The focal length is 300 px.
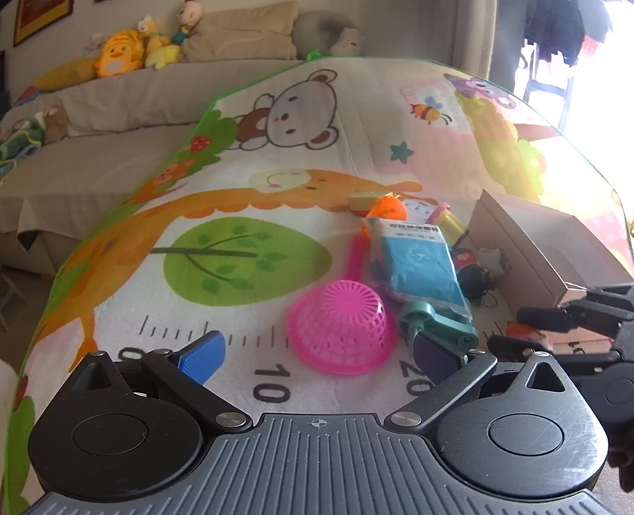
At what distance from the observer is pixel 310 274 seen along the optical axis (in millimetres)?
270

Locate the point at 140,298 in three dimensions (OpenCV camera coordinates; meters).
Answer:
(-0.151, 0.031, 0.218)

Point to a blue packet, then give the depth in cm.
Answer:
(420, 269), 22.6 cm

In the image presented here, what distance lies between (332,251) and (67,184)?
816mm

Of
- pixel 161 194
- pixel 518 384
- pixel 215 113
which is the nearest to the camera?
pixel 518 384

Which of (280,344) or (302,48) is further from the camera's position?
(302,48)

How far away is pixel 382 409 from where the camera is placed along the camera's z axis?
16.9 cm

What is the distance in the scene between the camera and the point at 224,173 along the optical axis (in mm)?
475

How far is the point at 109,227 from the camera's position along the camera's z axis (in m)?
0.376

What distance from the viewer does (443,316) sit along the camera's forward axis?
0.211 metres

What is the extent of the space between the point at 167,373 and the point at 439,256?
0.726 feet

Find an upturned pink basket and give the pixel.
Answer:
(341,329)

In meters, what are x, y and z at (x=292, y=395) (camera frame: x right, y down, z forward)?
(-0.016, 0.084, 0.172)

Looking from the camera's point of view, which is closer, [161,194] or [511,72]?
[161,194]

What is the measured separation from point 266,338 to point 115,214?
0.442 m

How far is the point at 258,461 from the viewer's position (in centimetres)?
4.7

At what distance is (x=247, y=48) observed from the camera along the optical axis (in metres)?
0.925

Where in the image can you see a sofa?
(119,131)

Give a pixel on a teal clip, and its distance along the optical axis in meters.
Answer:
(436, 325), 0.201 meters

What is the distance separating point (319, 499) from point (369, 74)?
0.702 m

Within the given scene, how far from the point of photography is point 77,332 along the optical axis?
180 mm
